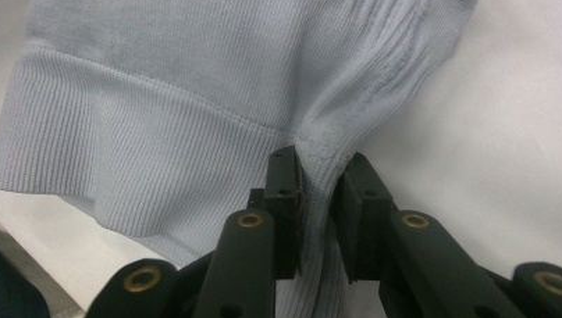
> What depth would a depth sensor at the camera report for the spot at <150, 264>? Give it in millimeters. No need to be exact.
62 millimeters.
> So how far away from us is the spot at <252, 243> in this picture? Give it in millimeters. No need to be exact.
63 millimeters.
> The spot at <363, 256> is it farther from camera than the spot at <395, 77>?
No.
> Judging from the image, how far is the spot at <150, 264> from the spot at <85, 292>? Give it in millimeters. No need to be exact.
126 millimeters.
